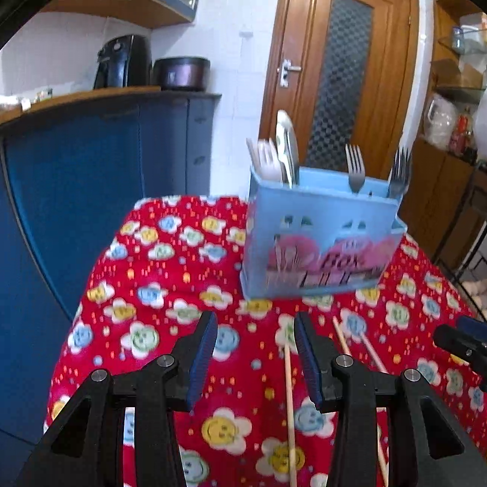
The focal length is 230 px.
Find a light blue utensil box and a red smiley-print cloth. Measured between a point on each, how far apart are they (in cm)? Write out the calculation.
Light blue utensil box: pixel (315, 237), depth ~ 21.1 cm
Red smiley-print cloth: pixel (171, 264), depth ~ 28.7 cm
Offset across the image ~ 16.8 cm
Depth offset = 28.7 - 21.1 = 7.6 cm
Distance = sqrt(offset across the image**2 + depth offset**2) = sqrt(16.8**2 + 7.6**2) = 18.4 cm
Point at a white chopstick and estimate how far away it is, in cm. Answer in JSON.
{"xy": [286, 350], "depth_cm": 20.4}
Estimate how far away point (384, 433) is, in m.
0.139
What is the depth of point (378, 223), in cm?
21.3
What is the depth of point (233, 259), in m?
0.319
